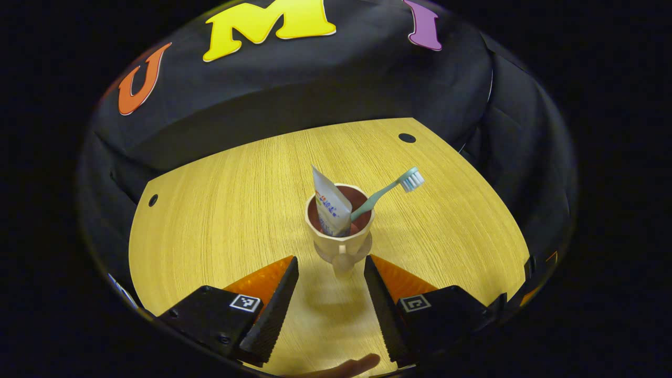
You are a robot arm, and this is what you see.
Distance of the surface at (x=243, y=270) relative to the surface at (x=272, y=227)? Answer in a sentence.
The direct distance between the surface at (x=272, y=227) and the surface at (x=243, y=270) works out to 4.1 inches.
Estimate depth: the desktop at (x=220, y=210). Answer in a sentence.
The distance between the lens and the desktop at (x=220, y=210) is 11.9 inches.
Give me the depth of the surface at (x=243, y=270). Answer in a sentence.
The surface at (x=243, y=270) is at a depth of 8.8 inches.
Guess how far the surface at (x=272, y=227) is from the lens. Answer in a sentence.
From where the picture was taken, the surface at (x=272, y=227) is about 10.9 inches away.
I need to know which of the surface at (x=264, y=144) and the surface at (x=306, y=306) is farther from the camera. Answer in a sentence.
Of the surface at (x=264, y=144) and the surface at (x=306, y=306), the one with the larger depth is the surface at (x=264, y=144).
